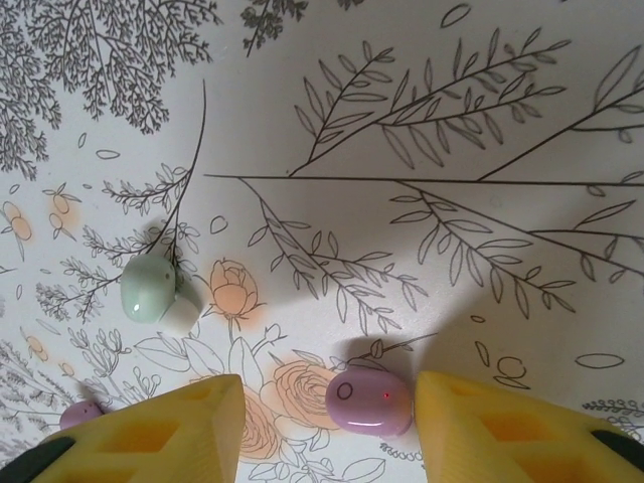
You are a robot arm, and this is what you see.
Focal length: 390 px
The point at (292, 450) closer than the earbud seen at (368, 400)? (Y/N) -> N.
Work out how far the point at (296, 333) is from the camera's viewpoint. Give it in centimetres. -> The point at (296, 333) sits about 10.9 centimetres away.
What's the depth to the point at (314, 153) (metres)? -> It's 0.085 metres away.
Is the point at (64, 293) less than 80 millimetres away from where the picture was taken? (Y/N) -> N.
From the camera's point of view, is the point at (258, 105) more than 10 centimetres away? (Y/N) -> N.
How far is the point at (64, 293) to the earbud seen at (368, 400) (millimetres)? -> Close to 124 millimetres.
